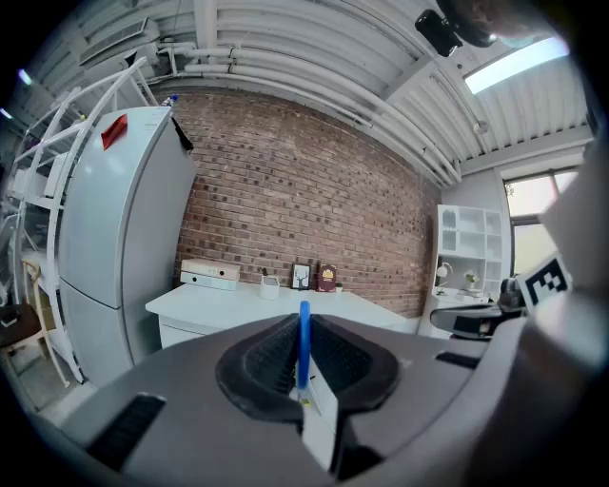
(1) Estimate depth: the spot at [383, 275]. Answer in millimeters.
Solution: About 1436 millimeters
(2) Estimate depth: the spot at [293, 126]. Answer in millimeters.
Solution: About 1171 millimeters
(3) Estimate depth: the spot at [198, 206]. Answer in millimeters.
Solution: About 910 millimeters
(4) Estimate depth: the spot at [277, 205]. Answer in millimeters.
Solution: About 1101 millimeters
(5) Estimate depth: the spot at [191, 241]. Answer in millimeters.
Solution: About 890 millimeters
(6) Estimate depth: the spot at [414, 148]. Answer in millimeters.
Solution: About 1586 millimeters
